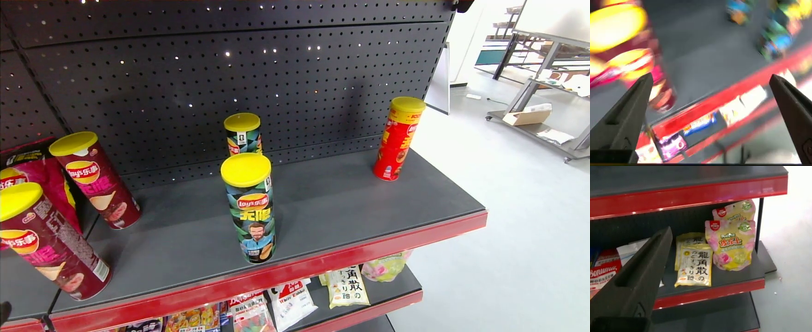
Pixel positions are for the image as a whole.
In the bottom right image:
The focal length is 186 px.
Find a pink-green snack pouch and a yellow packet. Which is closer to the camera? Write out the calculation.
Pink-green snack pouch: pixel (731, 239), depth ≈ 65.4 cm
Yellow packet: pixel (695, 259), depth ≈ 74.3 cm
Comparison: 65.4 < 74.3
Closer to the camera: pink-green snack pouch
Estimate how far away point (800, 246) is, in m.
1.517
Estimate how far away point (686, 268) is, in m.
0.714
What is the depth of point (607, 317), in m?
0.062
